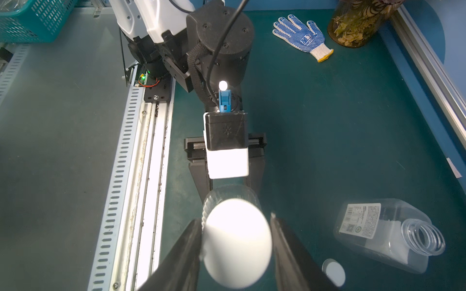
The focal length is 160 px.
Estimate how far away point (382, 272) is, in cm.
33.4
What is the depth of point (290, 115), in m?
0.466
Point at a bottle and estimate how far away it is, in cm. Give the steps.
Location: (384, 228)
Edge pixels: (379, 261), (403, 201)
Size in pixels = √((403 − 379)² + (261 − 201)²) = 65 px
Real size ≈ 9.6 cm
Distance = focal length × real size ÷ size in pixels = 160 × 9.6 ÷ 65 = 23.6 cm
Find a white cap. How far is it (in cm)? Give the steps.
Location: (237, 235)
Edge pixels: (202, 242), (271, 244)
Size in pixels = √((271 − 202)² + (244 − 242)²) = 69 px
Real size ≈ 3.6 cm
Distance = focal length × real size ÷ size in pixels = 160 × 3.6 ÷ 69 = 8.3 cm
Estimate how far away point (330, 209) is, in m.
0.376
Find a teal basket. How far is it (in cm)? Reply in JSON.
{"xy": [44, 18], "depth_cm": 50.5}
